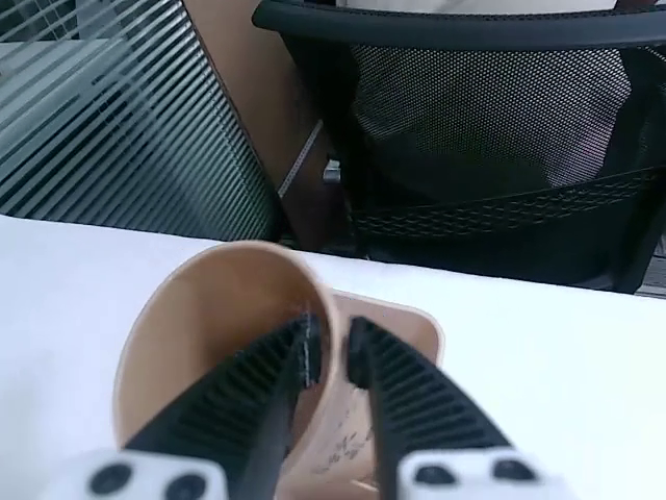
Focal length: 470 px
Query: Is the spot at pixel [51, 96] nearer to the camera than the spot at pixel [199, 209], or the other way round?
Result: the spot at pixel [51, 96]
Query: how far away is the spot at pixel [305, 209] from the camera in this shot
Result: roughly 50.8 inches
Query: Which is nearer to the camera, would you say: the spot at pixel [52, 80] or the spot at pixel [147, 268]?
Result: the spot at pixel [147, 268]
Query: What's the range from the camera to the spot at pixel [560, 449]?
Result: roughly 12.2 inches
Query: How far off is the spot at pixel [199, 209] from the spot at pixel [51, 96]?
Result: roughly 14.9 inches
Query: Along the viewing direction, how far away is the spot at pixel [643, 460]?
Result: roughly 11.7 inches
